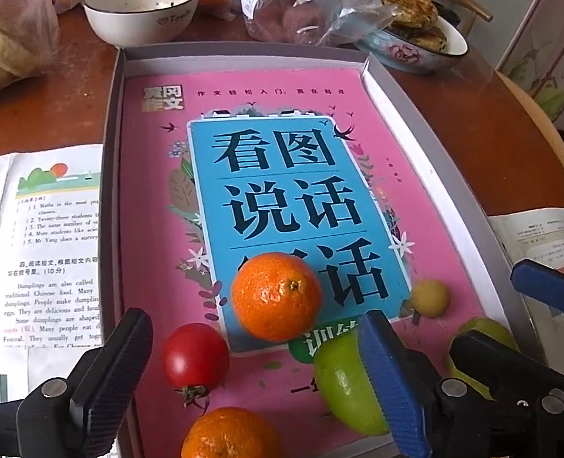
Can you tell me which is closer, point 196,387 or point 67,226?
point 196,387

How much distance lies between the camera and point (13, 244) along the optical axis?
0.584 feet

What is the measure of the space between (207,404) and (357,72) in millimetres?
300

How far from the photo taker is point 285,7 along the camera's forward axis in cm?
31.3

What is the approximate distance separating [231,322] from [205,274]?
0.096 ft

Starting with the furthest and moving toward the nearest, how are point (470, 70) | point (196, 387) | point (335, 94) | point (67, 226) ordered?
1. point (470, 70)
2. point (335, 94)
3. point (67, 226)
4. point (196, 387)

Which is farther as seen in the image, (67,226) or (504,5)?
(504,5)

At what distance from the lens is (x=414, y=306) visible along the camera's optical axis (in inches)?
7.68

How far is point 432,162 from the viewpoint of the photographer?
25.7 centimetres

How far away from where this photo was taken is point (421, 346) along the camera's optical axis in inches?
7.50

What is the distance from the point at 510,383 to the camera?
0.103 metres

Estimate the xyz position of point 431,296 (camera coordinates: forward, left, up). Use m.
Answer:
(0.189, -0.084, -0.038)

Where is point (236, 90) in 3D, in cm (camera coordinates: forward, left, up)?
(27.8, 3.6, 11.3)

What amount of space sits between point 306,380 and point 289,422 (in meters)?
0.023

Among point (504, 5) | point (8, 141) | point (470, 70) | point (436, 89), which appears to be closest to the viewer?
point (8, 141)

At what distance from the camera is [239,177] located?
22.8 cm

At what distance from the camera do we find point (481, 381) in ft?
0.383

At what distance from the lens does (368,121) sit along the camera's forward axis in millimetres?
290

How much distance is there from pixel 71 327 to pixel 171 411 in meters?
0.071

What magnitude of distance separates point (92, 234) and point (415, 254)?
0.202m

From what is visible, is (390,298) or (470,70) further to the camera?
(470,70)

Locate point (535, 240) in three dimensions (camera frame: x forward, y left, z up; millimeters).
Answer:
(278, -237, -12)

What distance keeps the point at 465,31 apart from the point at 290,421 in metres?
1.358
